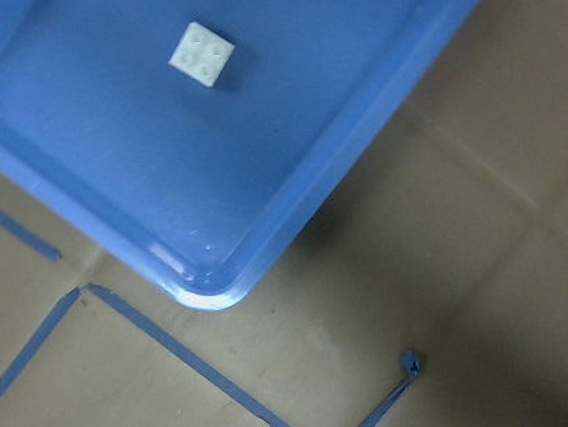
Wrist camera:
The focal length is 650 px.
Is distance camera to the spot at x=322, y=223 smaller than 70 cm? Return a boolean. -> True
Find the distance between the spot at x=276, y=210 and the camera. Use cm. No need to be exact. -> 46 cm.
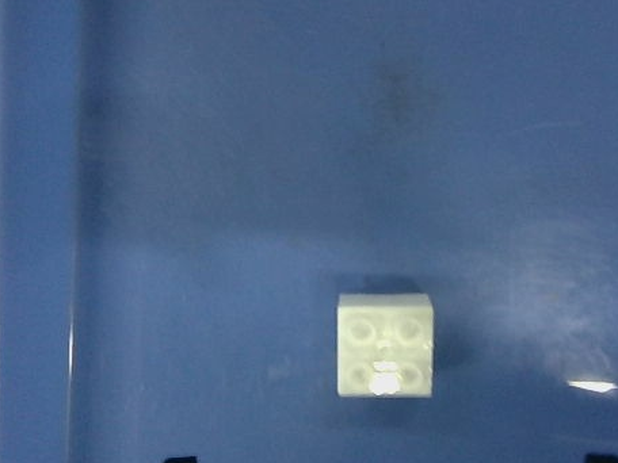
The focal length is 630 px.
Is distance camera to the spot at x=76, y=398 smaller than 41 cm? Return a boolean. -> True
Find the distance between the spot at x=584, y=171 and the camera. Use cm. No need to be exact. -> 22 cm.
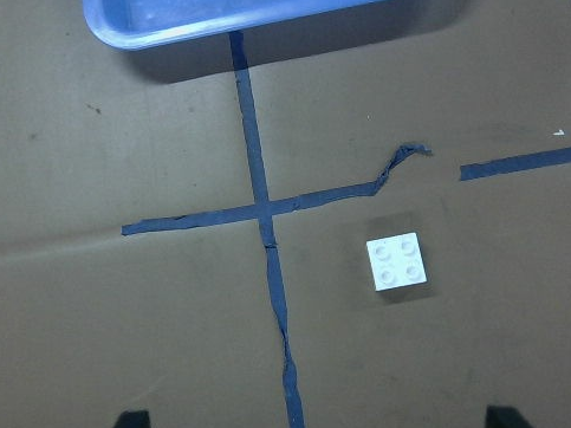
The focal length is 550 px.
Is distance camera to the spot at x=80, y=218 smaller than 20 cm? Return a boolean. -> False
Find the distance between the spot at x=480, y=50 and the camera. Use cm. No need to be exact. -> 38 cm.
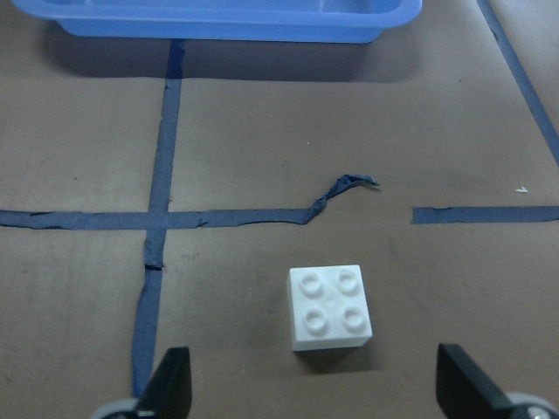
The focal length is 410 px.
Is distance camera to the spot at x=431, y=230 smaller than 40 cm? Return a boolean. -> True
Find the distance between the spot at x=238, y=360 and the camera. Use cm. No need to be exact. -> 18 cm.
